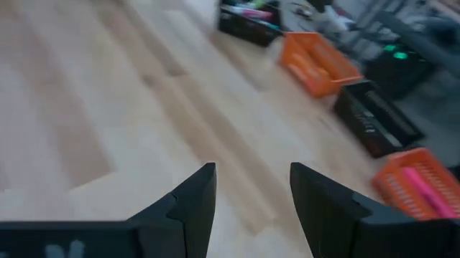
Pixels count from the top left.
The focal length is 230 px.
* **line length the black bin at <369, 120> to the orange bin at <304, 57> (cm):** 17
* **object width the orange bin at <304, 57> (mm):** 154
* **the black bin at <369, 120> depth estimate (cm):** 41
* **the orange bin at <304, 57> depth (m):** 0.46
